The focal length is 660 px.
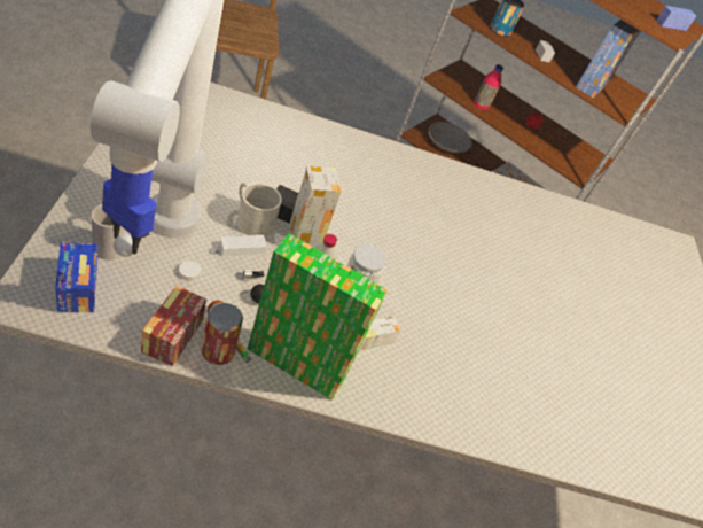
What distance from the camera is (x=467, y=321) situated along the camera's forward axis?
1546mm

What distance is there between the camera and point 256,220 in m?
1.504

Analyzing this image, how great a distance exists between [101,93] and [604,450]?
1193 millimetres

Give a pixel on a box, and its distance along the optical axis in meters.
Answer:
(315,204), 1.438 meters

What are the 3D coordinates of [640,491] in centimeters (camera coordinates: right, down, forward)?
(59.4, 46.8, 136.0)

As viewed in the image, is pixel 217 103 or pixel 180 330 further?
pixel 217 103

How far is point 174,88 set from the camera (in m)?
1.004

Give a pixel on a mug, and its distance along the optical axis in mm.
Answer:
[255, 217], 1496 mm

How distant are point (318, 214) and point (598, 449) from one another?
782 millimetres

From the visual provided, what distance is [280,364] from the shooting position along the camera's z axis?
4.304 feet

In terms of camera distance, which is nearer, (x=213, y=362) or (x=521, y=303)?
(x=213, y=362)

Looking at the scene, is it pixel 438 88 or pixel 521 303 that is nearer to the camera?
pixel 521 303

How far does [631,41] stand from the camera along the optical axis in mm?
2015

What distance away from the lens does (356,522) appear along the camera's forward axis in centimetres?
207.1

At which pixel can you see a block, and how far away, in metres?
(242, 246), 1.481 metres

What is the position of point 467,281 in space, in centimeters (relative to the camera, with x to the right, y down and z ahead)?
(28.6, 4.4, 163.6)

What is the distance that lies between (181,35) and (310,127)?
0.878m

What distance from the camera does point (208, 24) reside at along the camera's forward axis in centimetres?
118.2

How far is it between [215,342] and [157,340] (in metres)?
0.104

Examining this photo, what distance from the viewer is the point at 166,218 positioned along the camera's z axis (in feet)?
4.793
